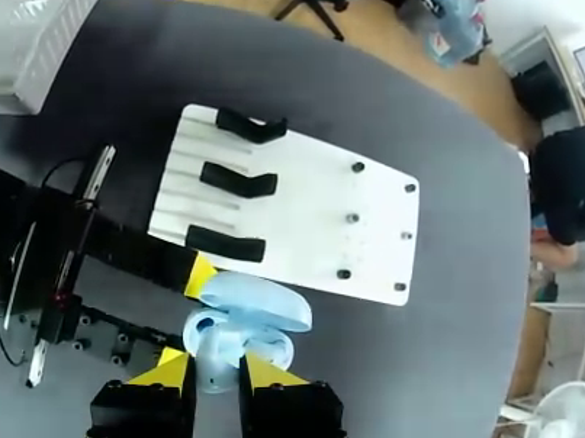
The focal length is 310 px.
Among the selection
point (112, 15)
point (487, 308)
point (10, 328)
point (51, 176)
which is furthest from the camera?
point (487, 308)

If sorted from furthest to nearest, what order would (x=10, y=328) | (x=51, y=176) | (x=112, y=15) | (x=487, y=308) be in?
(x=487, y=308) > (x=112, y=15) > (x=51, y=176) > (x=10, y=328)

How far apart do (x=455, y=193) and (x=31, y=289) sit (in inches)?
19.09

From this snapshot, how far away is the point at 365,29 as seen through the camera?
149.0 cm

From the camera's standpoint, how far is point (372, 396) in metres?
0.32

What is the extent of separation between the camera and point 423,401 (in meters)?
0.35

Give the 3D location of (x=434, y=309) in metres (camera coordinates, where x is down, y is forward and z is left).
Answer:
(0.113, 0.368, -0.195)

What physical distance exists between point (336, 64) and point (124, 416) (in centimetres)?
42.9

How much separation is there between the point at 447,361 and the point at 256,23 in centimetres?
53.2

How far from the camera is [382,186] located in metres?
0.36

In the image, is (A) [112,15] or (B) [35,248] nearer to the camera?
(B) [35,248]

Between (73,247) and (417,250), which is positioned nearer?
(73,247)

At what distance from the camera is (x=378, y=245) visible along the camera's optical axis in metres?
0.34

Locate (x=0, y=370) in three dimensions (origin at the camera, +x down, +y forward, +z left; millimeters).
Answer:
(156, 180, 295)

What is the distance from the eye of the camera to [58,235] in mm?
107

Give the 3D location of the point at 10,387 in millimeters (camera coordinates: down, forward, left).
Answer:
(176, 180, 285)

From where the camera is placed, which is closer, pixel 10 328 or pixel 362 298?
pixel 10 328

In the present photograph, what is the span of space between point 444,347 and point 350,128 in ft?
1.04

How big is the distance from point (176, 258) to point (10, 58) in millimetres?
406

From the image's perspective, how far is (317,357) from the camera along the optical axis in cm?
30.1

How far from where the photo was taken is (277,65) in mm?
349

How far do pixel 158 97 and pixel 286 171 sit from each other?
0.16 meters

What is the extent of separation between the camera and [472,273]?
40.6 centimetres
